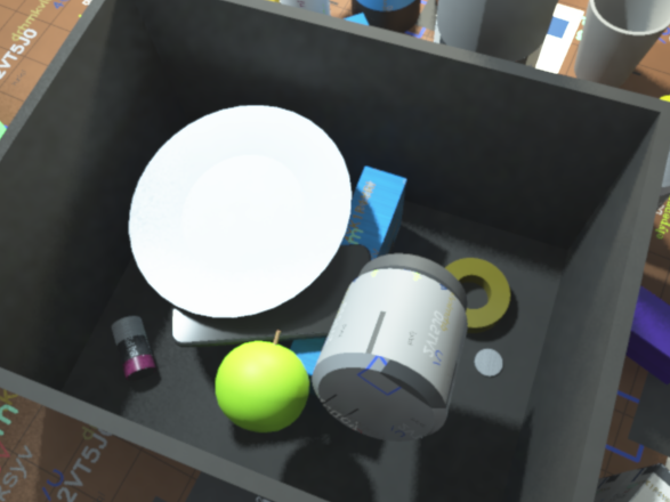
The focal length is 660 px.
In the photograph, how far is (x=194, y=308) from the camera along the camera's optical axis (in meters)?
0.48

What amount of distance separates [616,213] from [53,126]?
0.39 metres

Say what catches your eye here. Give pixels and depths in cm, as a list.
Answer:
- block [661, 339]: 52.6 cm
- battery [134, 348]: 56.8 cm
- cup [627, 11]: 64.5 cm

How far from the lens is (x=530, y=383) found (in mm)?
562

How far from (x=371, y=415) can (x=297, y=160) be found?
0.680ft

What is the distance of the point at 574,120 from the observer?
443 millimetres

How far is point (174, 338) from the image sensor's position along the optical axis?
1.570 ft

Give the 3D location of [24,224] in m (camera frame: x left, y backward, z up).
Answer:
(0.218, -0.465, 0.019)

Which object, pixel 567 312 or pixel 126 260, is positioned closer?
pixel 567 312

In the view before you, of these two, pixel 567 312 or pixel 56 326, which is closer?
pixel 567 312

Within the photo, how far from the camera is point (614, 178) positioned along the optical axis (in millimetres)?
485

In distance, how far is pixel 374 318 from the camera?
394mm

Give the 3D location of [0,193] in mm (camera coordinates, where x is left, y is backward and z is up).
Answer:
(219, -432, 38)

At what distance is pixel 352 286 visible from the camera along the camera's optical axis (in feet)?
1.43

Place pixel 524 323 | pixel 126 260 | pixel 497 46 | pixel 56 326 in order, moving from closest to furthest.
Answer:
pixel 497 46 < pixel 56 326 < pixel 524 323 < pixel 126 260

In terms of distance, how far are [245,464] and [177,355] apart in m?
0.11

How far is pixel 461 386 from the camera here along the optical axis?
22.23 inches

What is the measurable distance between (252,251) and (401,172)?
6.64 inches
